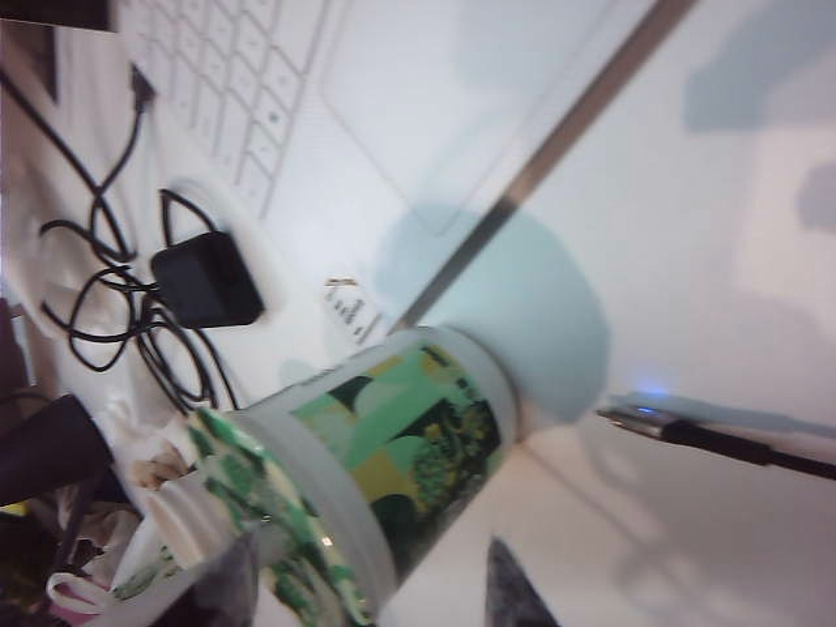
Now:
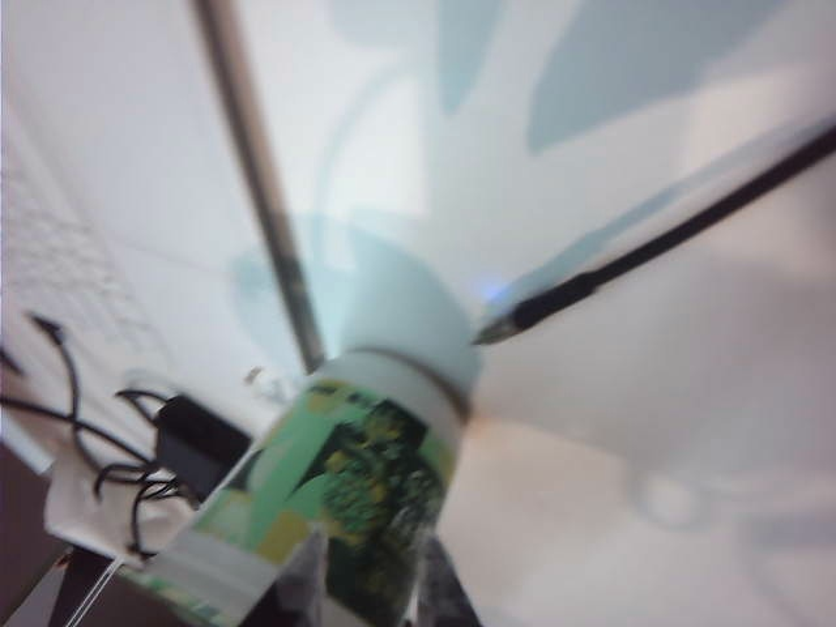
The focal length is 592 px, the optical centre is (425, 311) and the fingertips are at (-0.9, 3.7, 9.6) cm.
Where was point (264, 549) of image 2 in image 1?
[357, 475]
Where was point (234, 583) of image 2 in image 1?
[323, 490]
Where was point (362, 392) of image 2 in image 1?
[469, 382]
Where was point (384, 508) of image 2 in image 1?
[448, 493]
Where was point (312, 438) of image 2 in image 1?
[420, 398]
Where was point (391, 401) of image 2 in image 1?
[488, 404]
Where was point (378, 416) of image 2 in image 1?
[475, 411]
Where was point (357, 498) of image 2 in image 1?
[436, 473]
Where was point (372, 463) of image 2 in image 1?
[457, 450]
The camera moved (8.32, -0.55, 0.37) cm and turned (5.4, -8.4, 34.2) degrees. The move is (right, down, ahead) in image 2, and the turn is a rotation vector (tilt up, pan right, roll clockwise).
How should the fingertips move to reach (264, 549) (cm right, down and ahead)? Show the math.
Same point in image 1: (357, 475)
Lens distortion: small
Without the rotation = (357, 475) rotated by (-5.4, 8.4, -34.2) degrees = (563, 520)
Shift in x = 563 − 264 = 299 px
Pixels from centre = 563 − 425 = 138 px
Depth = (focal length × move right − pixels from centre × move ahead) / shift = (592 × 8.32 − 138 × 0.37) / 299 = (4925.44 − 51.06) / 299 = 4874.38 / 299 = 16.3 cm
Right of the camera = (x − centre x) × depth / focal length = (264 − 425) × 16.3 / 592 = -4.4 cm
Down from the camera = (y − centre y) × depth / focal length = (549 − 311) × 16.3 / 592 = 6.6 cm
From the fingertips = (right, down, depth) − fingertips = (-4.4, 6.6, 16.3) − (-0.9, 3.7, 9.6) = (-3.5, 2.9, 6.7) cm
Between the fingers? no
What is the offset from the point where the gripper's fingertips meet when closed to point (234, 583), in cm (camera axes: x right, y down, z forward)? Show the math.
Same point in image 1: (323, 490)
Lens distortion: small
Without the rotation = (323, 490) rotated by (-5.4, 8.4, -34.2) degrees = (542, 552)
Shift in x = 542 − 234 = 308 px
Pixels from centre = 542 − 425 = 117 px
Depth = (focal length × move right − pixels from centre × move ahead) / shift = (592 × 8.32 − 117 × 0.37) / 308 = (4925.44 − 43.29) / 308 = 4882.15 / 308 = 15.9 cm
Right of the camera = (x − centre x) × depth / focal length = (234 − 425) × 15.9 / 592 = -5.1 cm
Down from the camera = (y − centre y) × depth / focal length = (583 − 311) × 15.9 / 592 = 7.3 cm
From the fingertips = (right, down, depth) − fingertips = (-5.1, 7.3, 15.9) − (-0.9, 3.7, 9.6) = (-4.2, 3.6, 6.3) cm
Between the fingers? no
